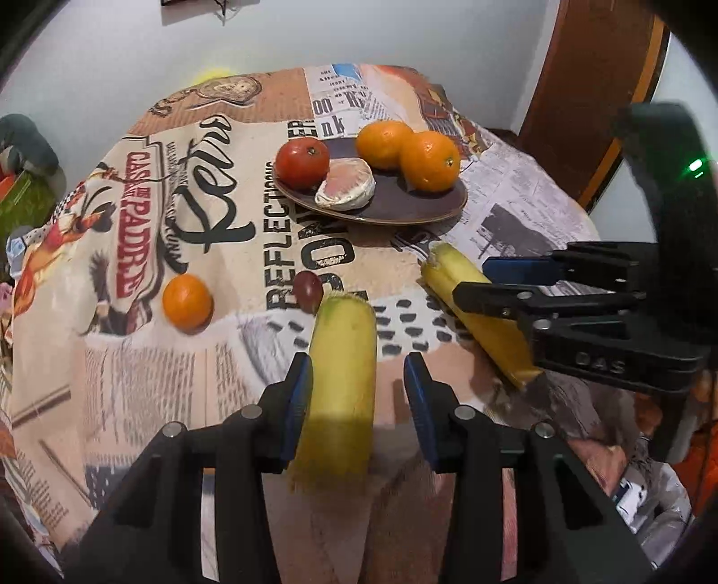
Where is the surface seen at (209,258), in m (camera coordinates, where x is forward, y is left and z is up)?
(0.194, 0.119, 0.025)

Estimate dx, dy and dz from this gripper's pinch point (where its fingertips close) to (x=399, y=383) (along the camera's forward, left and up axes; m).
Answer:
(0.022, -0.023, -0.020)

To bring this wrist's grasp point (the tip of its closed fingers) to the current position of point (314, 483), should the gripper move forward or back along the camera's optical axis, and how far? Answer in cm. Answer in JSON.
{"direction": "back", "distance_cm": 3.2}

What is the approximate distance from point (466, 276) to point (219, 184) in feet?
0.85

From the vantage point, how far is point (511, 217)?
264 millimetres

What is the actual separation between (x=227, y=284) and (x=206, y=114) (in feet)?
1.07

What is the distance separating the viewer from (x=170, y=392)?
131mm

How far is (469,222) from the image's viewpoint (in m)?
0.25

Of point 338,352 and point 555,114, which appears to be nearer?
point 338,352

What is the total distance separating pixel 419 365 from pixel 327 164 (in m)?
0.19

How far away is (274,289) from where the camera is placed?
18.4cm

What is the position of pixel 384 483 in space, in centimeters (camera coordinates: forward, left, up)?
(11.4, -1.2, -9.8)

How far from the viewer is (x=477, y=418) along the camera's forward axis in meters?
0.07

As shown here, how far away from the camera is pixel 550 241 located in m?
0.25

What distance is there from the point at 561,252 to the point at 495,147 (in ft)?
1.02

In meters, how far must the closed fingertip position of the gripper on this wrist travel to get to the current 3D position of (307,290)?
0.07

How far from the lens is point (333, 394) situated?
114mm

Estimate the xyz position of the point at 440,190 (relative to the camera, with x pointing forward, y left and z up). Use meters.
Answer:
(0.251, -0.079, 0.097)

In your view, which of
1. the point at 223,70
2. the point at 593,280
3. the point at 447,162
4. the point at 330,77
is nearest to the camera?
the point at 593,280

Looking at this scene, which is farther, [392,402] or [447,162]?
[447,162]

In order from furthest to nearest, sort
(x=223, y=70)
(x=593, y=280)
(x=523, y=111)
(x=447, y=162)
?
(x=523, y=111)
(x=223, y=70)
(x=447, y=162)
(x=593, y=280)

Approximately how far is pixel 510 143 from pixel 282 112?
210.3cm

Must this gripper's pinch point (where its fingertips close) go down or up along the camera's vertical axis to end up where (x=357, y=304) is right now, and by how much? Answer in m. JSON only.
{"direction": "up", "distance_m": 0.027}

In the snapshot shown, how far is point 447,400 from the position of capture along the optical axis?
3.27 inches

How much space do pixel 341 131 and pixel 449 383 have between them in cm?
34.6

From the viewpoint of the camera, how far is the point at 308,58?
0.91 meters
